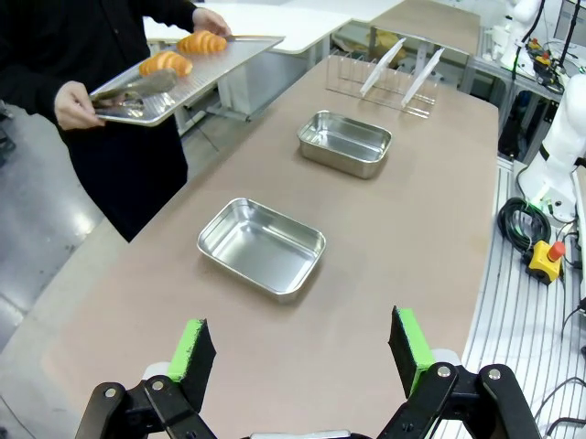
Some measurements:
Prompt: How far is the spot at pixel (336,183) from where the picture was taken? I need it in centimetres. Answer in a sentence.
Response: Relative to the camera, the spot at pixel (336,183) sits at a depth of 65.6 centimetres.

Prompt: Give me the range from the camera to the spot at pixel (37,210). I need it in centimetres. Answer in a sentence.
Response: The depth of the spot at pixel (37,210) is 187.9 centimetres.

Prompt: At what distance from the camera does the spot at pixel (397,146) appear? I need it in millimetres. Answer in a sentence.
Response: The distance from the camera to the spot at pixel (397,146) is 727 millimetres.

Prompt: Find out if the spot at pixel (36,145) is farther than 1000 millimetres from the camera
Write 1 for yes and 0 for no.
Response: 1

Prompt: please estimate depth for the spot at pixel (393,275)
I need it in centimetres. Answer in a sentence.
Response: The range from the camera to the spot at pixel (393,275) is 52.4 centimetres.

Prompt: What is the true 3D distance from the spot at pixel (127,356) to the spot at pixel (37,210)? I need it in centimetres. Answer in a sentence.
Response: The 3D distance between the spot at pixel (127,356) and the spot at pixel (37,210) comes to 215.1 centimetres.

